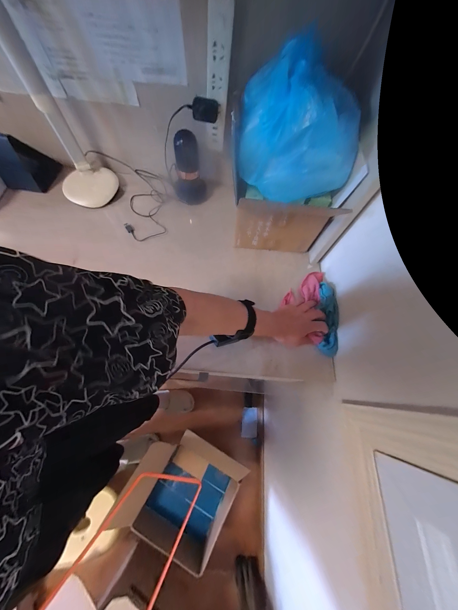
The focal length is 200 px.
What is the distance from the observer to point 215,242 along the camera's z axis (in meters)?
0.55

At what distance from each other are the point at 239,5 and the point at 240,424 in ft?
4.35

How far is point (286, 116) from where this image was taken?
29.6 centimetres

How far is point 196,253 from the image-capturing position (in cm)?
53.6

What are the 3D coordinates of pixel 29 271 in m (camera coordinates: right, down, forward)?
(-0.133, -0.023, 0.130)

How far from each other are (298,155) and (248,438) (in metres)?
1.15

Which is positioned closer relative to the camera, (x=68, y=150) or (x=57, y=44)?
(x=57, y=44)

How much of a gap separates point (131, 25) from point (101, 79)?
0.464 ft

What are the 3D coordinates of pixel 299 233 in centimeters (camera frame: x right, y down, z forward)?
(16.9, -17.5, 47.8)

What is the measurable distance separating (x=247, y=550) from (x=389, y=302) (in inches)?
47.71

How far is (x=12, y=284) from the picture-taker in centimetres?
11.9

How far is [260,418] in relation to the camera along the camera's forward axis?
1031 millimetres

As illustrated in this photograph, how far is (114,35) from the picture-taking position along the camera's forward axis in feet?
1.16

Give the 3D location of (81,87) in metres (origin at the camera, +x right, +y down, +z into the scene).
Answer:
(-0.338, -0.502, 0.440)

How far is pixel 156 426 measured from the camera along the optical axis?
1.02 m

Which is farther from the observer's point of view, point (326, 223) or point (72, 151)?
point (72, 151)

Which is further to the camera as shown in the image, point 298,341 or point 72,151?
point 72,151

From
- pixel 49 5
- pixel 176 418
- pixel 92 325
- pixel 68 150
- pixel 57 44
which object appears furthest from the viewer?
pixel 176 418

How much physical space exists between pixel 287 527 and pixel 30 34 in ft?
5.08

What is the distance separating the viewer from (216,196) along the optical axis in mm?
613

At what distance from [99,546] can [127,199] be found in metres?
1.18

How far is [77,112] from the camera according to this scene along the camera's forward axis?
1.632 ft

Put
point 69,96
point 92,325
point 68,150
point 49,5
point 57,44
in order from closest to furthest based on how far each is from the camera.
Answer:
1. point 92,325
2. point 49,5
3. point 57,44
4. point 69,96
5. point 68,150
